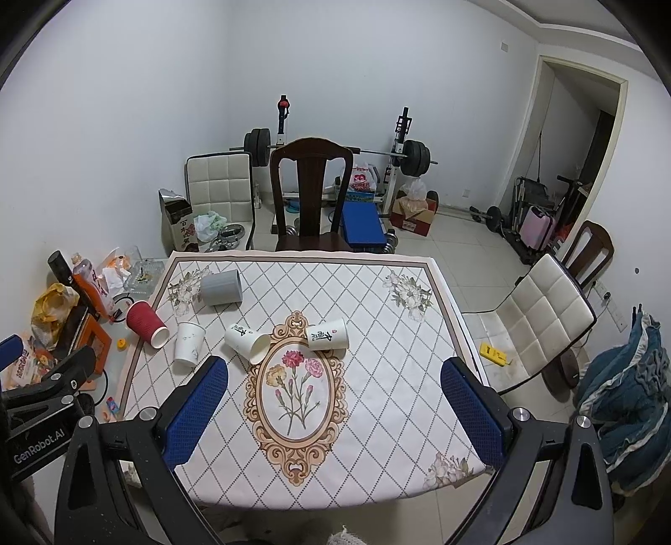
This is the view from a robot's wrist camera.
Input: Find a white cup and give the pixel. Answer "missing" if you can't see it.
Output: (190, 344)
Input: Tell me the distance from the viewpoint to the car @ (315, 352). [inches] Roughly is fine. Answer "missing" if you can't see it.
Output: missing
Input: Compute the depth of the white chair @ (541, 313) in camera coordinates. [inches] Roughly is fine. Answer "missing" if you can't see it.
Output: 33
Input: Find a grey cup and give the pixel. Answer "missing" if you can't see it.
Output: (221, 287)
Input: Give me the range from the camera to the red cup. [inches] Roughly is fine. Answer "missing" if you can't see it.
Output: 19
Input: From where this photo was taken, how far away is the point at (227, 408) in inches? Roughly is fine.
Output: 18
Input: What is the distance between the camera and the point at (257, 219) in inches? Roughly is fine.
Output: 86
